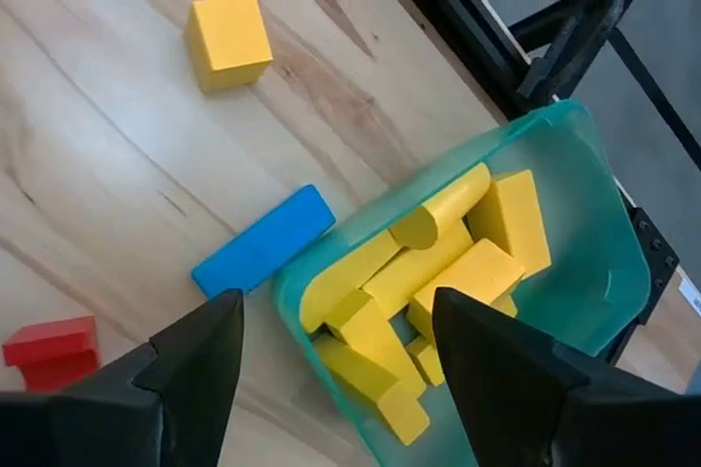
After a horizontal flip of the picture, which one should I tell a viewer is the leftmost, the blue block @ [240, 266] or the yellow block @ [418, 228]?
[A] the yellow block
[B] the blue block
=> A
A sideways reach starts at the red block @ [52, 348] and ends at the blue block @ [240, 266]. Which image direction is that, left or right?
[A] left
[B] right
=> B
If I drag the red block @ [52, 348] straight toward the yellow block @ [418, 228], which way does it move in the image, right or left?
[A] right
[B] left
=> A
